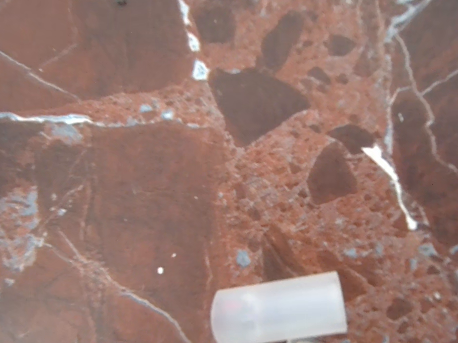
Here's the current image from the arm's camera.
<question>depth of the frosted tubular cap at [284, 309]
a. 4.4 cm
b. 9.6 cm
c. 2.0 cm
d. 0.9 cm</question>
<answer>b.</answer>
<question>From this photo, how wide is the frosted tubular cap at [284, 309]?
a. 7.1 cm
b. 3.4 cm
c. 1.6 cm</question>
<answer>c.</answer>
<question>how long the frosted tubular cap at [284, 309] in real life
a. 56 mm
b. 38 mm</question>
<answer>b.</answer>
